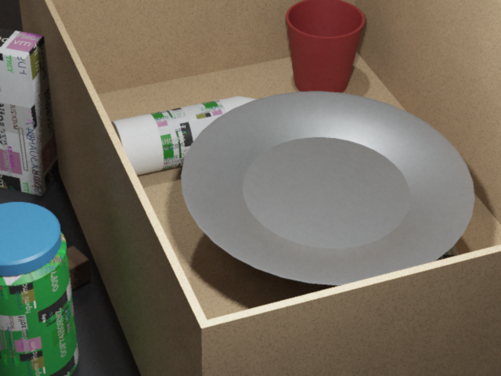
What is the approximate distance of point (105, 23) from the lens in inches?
50.18

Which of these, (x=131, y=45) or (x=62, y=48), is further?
(x=131, y=45)

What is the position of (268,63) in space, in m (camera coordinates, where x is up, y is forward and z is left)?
(0.149, 1.384, -0.021)

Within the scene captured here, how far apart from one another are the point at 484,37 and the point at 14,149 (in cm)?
47.5

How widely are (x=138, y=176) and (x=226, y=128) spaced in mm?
152

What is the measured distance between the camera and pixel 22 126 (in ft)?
3.722

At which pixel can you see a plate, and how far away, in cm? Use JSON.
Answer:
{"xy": [327, 187], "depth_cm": 105.6}

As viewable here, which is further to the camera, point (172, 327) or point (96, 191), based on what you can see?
point (96, 191)

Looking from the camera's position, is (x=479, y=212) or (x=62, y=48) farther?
(x=479, y=212)

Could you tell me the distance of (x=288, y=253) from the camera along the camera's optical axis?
0.981 meters

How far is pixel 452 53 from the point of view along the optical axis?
1176mm

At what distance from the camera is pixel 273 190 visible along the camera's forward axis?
1050 millimetres

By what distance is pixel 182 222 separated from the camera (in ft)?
3.780

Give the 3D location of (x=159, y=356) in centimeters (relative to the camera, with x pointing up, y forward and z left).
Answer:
(-13.0, 89.8, 7.1)

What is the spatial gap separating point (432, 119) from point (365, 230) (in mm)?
279

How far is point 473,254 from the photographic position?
79.8 centimetres

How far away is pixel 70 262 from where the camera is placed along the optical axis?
1.071 m

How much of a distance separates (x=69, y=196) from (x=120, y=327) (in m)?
0.195
